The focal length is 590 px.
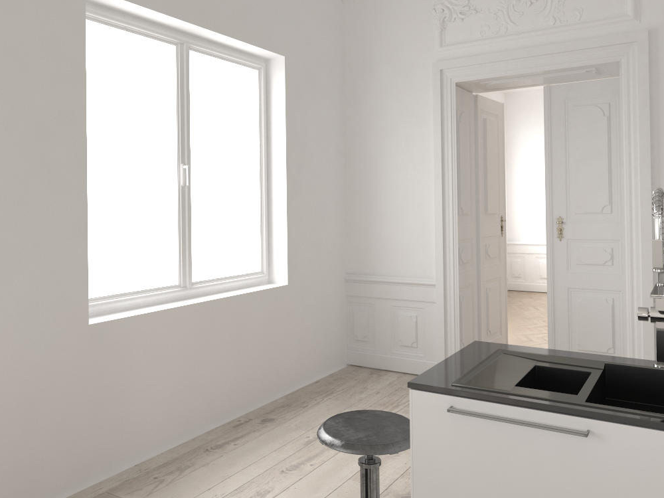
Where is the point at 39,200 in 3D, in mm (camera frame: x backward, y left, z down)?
(-2833, 1416, -234)

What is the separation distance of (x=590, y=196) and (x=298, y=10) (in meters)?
2.79

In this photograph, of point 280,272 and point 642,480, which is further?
point 280,272

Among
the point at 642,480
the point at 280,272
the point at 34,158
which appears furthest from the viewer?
the point at 280,272

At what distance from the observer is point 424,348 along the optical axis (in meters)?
4.97

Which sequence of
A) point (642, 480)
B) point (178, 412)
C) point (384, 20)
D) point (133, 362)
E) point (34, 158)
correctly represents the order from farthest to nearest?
point (384, 20) > point (178, 412) > point (133, 362) > point (34, 158) > point (642, 480)

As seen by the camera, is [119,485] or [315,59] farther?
[315,59]

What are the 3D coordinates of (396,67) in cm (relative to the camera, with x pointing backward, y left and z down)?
(-493, -55, -156)

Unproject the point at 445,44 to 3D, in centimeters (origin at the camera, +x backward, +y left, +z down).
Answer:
(-467, -93, -166)

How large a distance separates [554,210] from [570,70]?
1.15 meters

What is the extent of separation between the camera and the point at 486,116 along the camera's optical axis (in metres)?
5.35

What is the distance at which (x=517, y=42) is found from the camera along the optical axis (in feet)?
14.4

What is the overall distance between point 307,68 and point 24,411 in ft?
10.4

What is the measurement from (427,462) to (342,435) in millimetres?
496

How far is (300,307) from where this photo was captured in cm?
473

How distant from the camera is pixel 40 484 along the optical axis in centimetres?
292

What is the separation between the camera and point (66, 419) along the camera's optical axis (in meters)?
3.02

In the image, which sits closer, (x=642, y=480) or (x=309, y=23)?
(x=642, y=480)

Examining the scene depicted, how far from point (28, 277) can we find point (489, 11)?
3728mm

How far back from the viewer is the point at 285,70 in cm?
447

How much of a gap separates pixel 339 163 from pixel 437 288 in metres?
1.39

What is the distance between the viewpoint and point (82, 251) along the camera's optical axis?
120 inches

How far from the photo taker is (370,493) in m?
2.30
